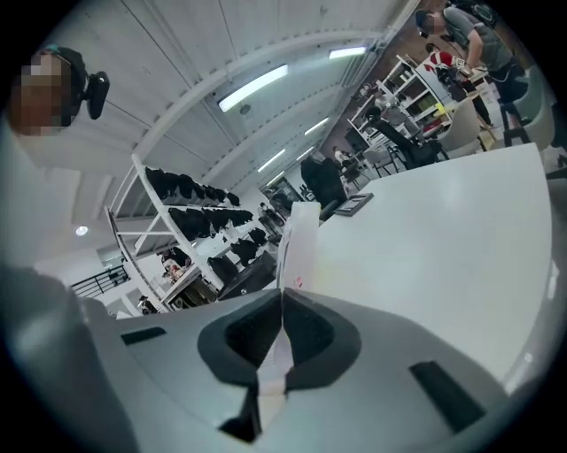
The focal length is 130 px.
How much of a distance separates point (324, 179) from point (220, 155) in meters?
2.718

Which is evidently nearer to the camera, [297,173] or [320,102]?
[320,102]

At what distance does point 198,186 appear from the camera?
48.98 inches

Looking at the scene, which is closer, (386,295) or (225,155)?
(386,295)

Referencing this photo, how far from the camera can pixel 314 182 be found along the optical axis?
1243 millimetres

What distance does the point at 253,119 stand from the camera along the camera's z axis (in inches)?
94.59

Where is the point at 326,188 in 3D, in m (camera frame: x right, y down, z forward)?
(0.391, -0.313, 1.137)

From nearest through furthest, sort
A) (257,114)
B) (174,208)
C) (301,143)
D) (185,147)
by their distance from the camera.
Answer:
(174,208) → (185,147) → (257,114) → (301,143)

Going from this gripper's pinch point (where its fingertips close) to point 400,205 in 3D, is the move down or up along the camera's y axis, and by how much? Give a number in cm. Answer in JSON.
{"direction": "up", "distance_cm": 9.2}

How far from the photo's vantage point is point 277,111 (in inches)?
103.45

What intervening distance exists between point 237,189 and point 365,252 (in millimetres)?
4601

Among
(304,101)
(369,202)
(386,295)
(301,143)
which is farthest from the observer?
(301,143)

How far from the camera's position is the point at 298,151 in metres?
4.327

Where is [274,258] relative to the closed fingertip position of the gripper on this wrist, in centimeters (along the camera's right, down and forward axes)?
(-2.8, 10.0, 45.2)

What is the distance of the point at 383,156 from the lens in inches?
67.88

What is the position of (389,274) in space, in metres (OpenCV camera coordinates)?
(0.143, 0.069, 0.144)

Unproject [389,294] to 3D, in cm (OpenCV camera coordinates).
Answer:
(12.6, 8.4, 12.2)

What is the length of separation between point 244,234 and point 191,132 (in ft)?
6.215

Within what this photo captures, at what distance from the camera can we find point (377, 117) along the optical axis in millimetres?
966

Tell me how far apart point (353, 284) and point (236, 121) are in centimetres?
303.6

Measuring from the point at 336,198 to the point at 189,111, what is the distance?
225.5 cm

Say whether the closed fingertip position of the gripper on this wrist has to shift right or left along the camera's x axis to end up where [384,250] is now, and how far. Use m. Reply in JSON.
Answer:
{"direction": "right", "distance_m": 0.176}

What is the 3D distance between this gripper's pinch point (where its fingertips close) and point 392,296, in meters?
0.137

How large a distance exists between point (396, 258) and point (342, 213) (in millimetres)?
328

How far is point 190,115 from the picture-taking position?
1.391 metres

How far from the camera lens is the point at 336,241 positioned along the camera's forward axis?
344mm

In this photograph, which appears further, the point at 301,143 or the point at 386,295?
the point at 301,143
